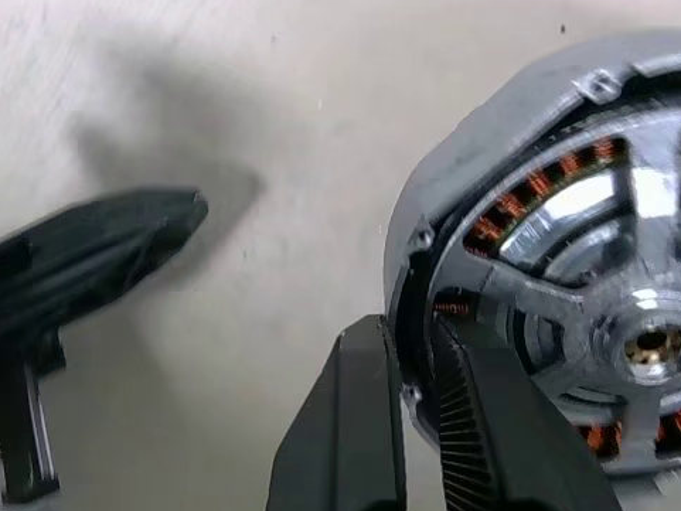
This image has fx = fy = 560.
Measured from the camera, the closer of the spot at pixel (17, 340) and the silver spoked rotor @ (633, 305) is the silver spoked rotor @ (633, 305).
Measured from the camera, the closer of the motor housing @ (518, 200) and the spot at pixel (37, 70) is the motor housing @ (518, 200).
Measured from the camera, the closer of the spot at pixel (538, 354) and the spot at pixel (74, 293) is the spot at pixel (538, 354).
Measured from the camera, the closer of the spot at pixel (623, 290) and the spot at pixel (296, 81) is the spot at pixel (623, 290).
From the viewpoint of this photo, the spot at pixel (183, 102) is 20.5 cm away.
